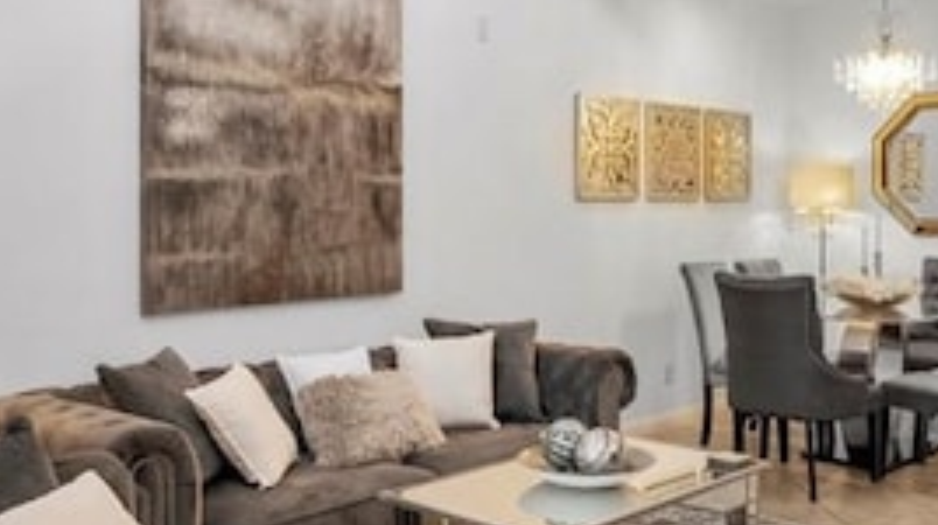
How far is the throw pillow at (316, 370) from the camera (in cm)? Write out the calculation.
Opposite edges: (282, 378), (369, 349)
Real span ~ 34.3 cm
Apparent span = sqrt((369 - 282)**2 + (378 - 349)**2) = 92 px
Focal length ~ 1060 px
Distance = focal length * real span / apparent span = 1060 * 34.3 / 92 = 395.2 cm
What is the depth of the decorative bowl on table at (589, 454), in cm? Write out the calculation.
Opposite edges: (539, 436), (652, 464)
Real span ~ 33.6 cm
Apparent span = sqrt((652 - 539)**2 + (464 - 436)**2) = 116 px
Distance = focal length * real span / apparent span = 1060 * 33.6 / 116 = 307.0 cm
